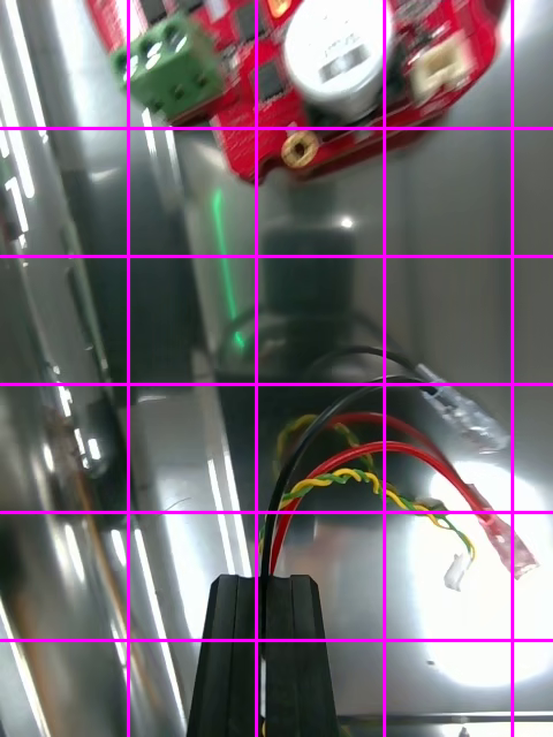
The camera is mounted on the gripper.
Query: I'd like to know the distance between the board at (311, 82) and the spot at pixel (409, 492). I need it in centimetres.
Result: That's roughly 9.0 centimetres.
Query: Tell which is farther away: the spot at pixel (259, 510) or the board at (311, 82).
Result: That's the spot at pixel (259, 510).
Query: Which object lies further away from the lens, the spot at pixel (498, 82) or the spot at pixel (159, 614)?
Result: Looks like the spot at pixel (159, 614).
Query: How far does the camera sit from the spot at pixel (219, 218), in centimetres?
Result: It's about 10.0 centimetres away.
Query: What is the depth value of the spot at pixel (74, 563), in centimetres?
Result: That's 10.9 centimetres.
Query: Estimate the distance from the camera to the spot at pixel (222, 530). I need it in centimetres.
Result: About 11.9 centimetres from the camera.
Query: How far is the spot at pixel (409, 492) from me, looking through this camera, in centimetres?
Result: Close to 11.1 centimetres.
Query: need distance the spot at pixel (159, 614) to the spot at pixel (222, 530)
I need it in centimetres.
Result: About 3.1 centimetres, straight-line.
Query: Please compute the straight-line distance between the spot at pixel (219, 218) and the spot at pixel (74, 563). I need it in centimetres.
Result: About 8.9 centimetres apart.
